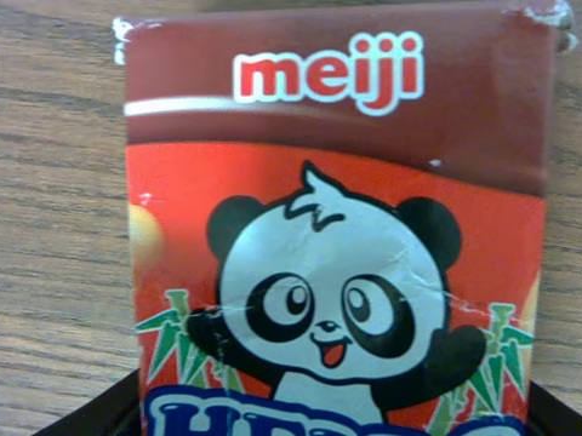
Camera-to-Meiji panda packet near (336, 218) range in cm? Digits only. Answer: 5.4
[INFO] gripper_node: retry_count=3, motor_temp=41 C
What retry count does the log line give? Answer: 3 retries
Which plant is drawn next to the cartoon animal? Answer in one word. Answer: Bamboo
Distance, the spot at pixel (113, 340) to the Meiji panda packet near (336, 218) in cm? Digits only. Answer: 8.4
Give me the direct distance from the spot at pixel (83, 302) to the spot at pixel (22, 268). In cm, please. Digits only. Answer: 1.9
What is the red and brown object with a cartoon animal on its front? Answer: It is a Meiji snack packet with a panda on it.
What's the distance from my viewpoint to the spot at pixel (22, 268) in cm? Digits only. Answer: 11.2
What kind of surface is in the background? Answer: It is a brown surface with a wood grain.
